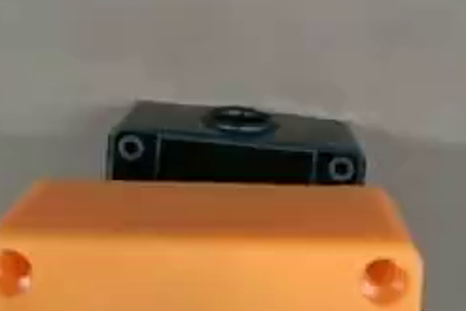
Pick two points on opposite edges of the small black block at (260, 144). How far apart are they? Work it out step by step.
Actual size ≈ 6.9 cm
Edges: (109, 141), (361, 147)
Size in pixels = √((361 - 109)² + (147 - 141)²) = 252 px
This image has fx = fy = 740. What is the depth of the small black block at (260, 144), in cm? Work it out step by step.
Distance from the camera = focal length × actual size / size in pixels = 740 × 6.9 / 252 = 20.3 cm
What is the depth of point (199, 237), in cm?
12.6
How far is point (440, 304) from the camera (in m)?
0.24
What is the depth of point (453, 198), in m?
0.23
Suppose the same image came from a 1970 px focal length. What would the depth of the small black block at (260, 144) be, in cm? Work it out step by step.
Distance from the camera = focal length × actual size / size in pixels = 1970 × 6.9 / 252 = 53.9 cm
